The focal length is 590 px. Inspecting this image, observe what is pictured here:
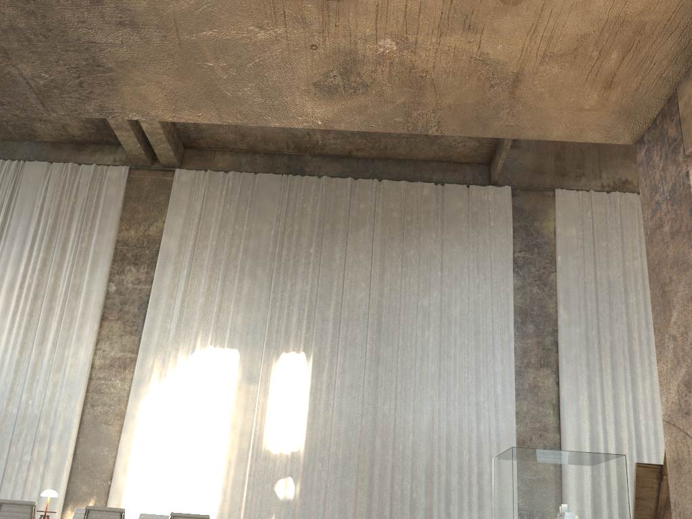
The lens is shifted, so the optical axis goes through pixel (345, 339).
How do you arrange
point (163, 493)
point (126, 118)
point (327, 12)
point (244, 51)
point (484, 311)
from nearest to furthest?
point (327, 12) → point (244, 51) → point (126, 118) → point (163, 493) → point (484, 311)

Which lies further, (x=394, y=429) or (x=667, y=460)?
(x=394, y=429)

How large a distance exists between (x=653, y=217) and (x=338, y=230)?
30.9 feet

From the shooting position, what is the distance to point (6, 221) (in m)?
13.3

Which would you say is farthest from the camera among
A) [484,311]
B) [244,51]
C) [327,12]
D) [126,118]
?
[484,311]

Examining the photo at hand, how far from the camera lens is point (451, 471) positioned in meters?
11.4

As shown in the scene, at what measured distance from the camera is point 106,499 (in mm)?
11503

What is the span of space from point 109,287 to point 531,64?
1114cm

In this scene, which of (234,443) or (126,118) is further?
(234,443)

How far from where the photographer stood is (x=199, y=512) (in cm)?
1123

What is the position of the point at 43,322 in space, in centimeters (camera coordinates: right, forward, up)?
(-636, 1249, 36)

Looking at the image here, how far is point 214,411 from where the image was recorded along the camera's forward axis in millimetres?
11871

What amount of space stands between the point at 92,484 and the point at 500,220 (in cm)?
1011

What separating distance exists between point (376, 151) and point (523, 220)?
3.68m

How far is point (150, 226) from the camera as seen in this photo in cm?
1341

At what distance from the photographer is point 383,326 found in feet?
40.5

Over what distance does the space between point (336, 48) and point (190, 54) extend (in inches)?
38.7

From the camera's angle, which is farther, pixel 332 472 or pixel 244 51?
pixel 332 472

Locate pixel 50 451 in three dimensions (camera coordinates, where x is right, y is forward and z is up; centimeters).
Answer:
(-578, 1161, -219)

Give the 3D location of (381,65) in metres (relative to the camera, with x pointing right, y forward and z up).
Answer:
(0.23, 3.91, 1.81)

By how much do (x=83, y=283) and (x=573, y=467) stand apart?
165 ft

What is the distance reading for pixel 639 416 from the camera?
38.1 ft

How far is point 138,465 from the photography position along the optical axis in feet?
38.0
